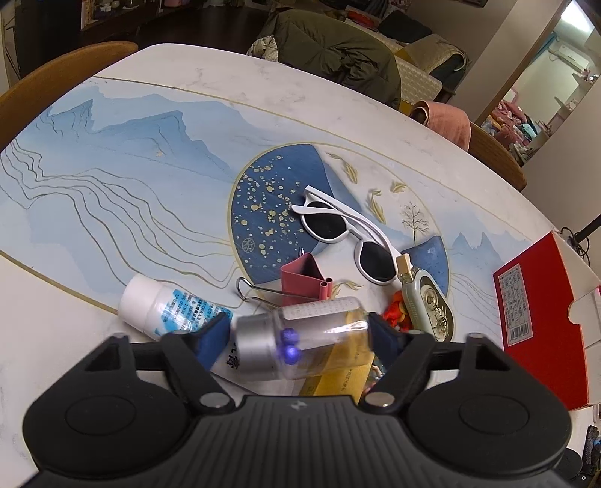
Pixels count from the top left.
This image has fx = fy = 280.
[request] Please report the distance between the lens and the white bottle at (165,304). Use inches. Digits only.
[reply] 6.0
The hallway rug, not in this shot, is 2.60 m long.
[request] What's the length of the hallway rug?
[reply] 2.60 m
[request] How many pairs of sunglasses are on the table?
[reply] One pair
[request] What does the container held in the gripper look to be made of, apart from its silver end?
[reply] Clear plastic or glass
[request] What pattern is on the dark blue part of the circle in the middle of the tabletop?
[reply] It has scattered gold speckles.
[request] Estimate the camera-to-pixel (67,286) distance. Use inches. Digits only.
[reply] 6.2
